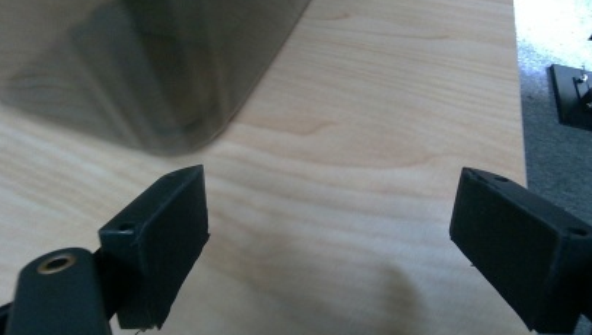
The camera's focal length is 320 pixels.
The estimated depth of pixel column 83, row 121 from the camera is 14.1 centimeters.
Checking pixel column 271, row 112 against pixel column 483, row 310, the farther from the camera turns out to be pixel column 271, row 112.
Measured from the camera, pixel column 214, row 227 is 12.4 centimeters away.
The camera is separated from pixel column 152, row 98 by 11.2 centimeters.
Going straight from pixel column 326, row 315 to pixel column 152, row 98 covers 9.7 centimeters.
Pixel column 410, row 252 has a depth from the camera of 12.0 centimeters.
